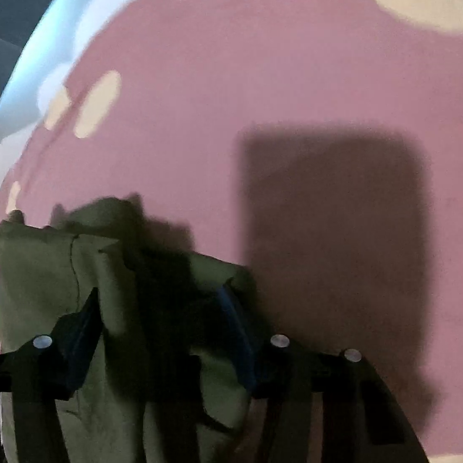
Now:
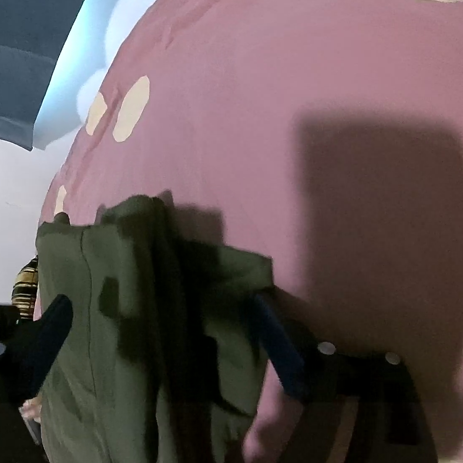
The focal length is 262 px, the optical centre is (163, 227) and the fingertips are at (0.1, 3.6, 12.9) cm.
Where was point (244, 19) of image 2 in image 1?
[234, 21]
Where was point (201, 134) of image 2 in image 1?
[173, 139]
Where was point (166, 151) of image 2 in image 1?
[131, 154]
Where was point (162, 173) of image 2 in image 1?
[124, 174]
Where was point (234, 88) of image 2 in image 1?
[216, 92]
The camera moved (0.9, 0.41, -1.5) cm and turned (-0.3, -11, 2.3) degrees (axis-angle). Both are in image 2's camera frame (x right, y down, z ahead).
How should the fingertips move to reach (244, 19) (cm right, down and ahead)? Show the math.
In image 1: (234, 21)
Lens distortion: too large to triangulate
Estimated depth ≈ 14.2 cm
Right of the camera ≈ 6.1 cm
Down from the camera ≈ -15.6 cm
From the fingertips = (right, down, depth) − fingertips = (6.1, -15.6, 14.2) − (0.1, 3.6, 12.9) = (6.0, -19.2, 1.3) cm
Is that point where the fingertips would close? no
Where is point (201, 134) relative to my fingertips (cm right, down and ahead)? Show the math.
In image 1: (173, 139)
Lens distortion: too large to triangulate
Estimated depth ≈ 16.9 cm
Right of the camera ≈ 2.6 cm
Down from the camera ≈ -6.3 cm
From the fingertips = (right, down, depth) − fingertips = (2.6, -6.3, 16.9) − (0.1, 3.6, 12.9) = (2.5, -9.9, 4.0) cm
Is that point where the fingertips would close? no
